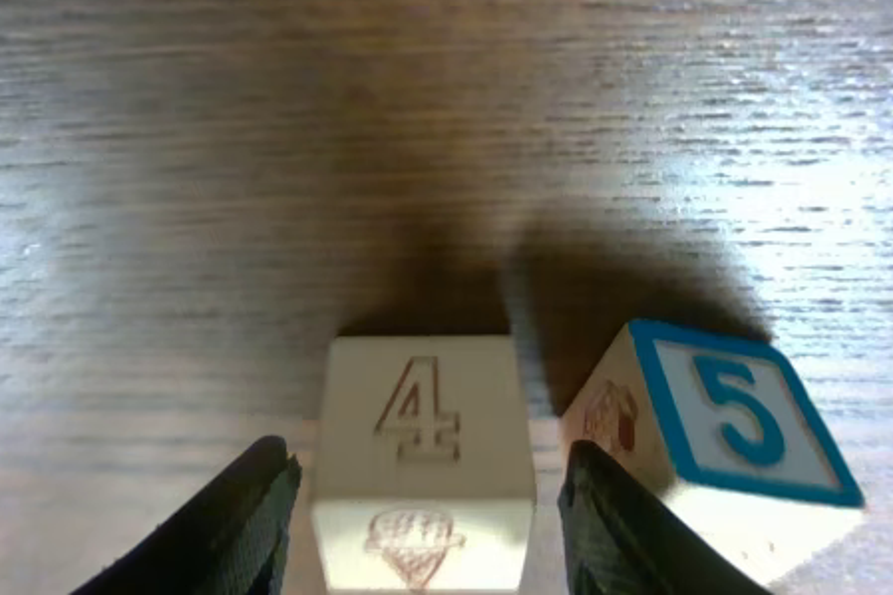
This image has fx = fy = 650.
The image puts the block at pixel column 422, row 506 at a depth of 8 centimeters.
